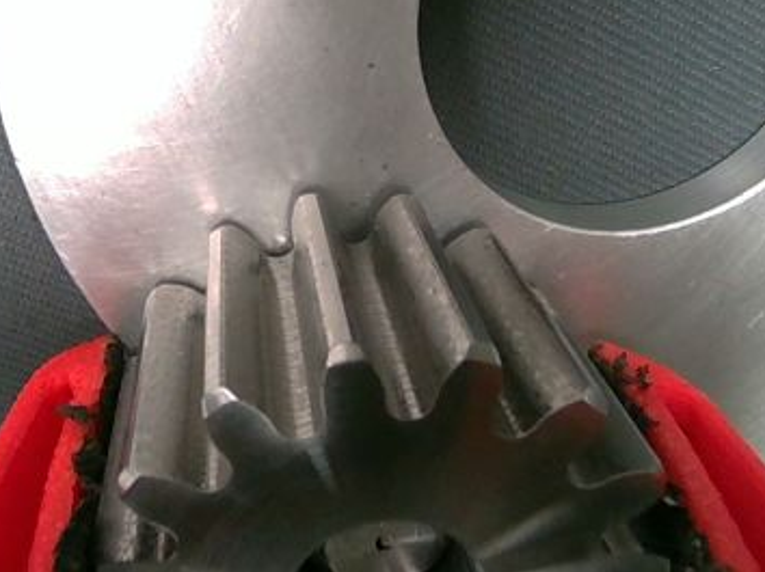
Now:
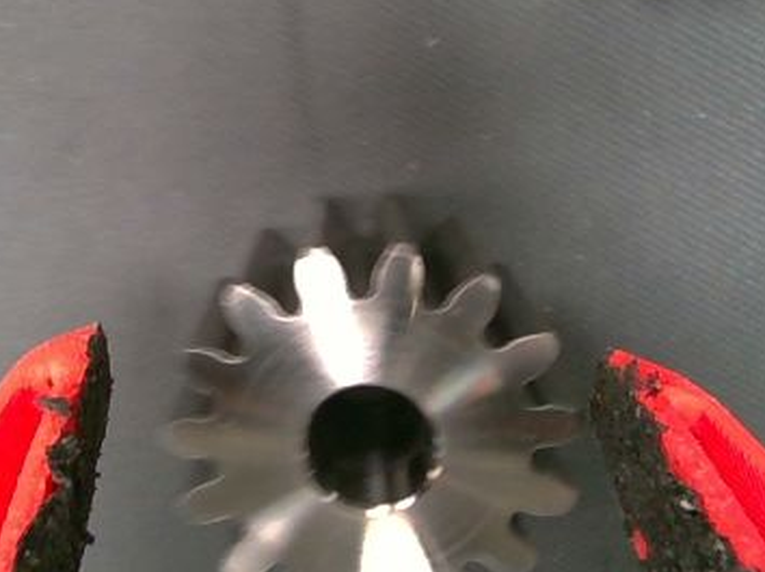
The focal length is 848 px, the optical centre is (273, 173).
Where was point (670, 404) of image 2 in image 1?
on the gripper
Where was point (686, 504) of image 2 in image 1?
on the gripper
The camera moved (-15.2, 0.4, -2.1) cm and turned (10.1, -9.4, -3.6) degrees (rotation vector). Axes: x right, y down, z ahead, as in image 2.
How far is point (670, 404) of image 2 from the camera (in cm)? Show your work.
In image 1: it moves with the camera, so can't triangulate
Estimated depth ≈ 8.1 cm
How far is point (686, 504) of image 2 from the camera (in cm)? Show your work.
In image 1: it moves with the camera, so can't triangulate
Estimated depth ≈ 7.4 cm
